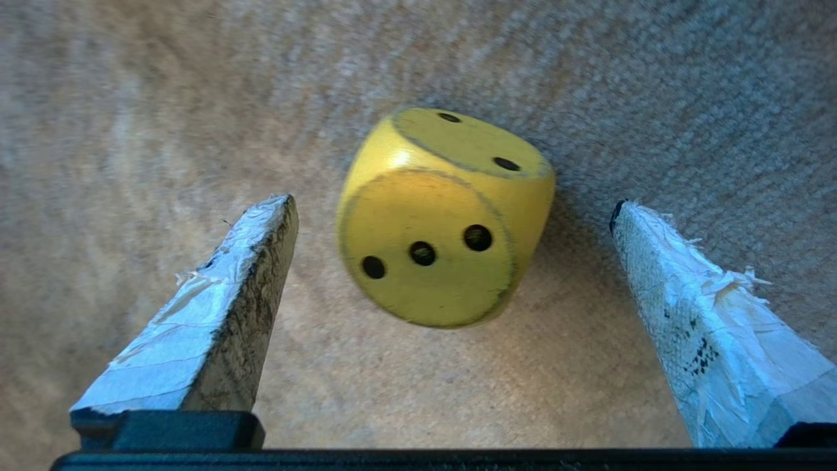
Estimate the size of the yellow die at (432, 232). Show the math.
Real size: about 6.2 cm
Edges: (398, 316), (479, 120)
Apparent size = sqrt((479 - 398)^2 + (316 - 120)^2) = 212 px
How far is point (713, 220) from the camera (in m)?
0.129
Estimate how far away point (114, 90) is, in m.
0.175
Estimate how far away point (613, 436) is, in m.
0.176
